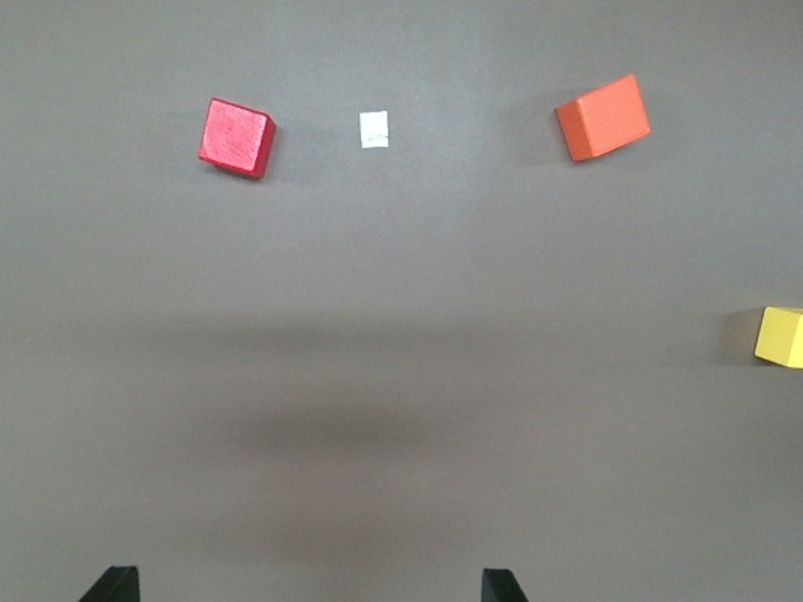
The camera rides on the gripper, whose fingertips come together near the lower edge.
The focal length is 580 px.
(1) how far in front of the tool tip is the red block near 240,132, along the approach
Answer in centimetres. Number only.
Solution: 33.5
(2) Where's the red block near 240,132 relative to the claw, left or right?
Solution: left
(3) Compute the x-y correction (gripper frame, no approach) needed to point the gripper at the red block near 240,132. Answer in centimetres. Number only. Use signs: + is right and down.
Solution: (-8.0, -22.4)
